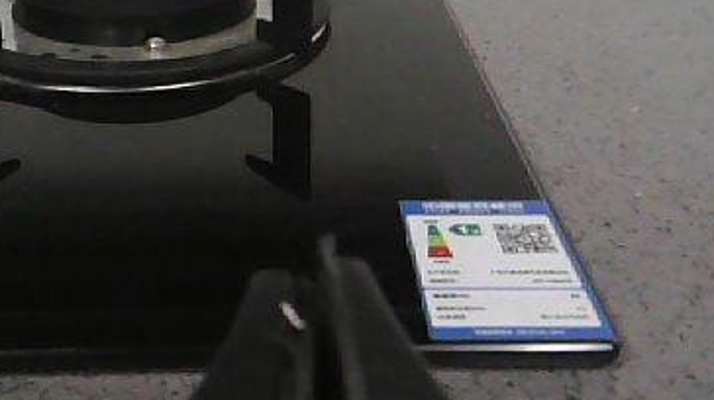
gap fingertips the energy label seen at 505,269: 6.2 in
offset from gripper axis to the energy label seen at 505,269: right 2.1 in and down 2.8 in
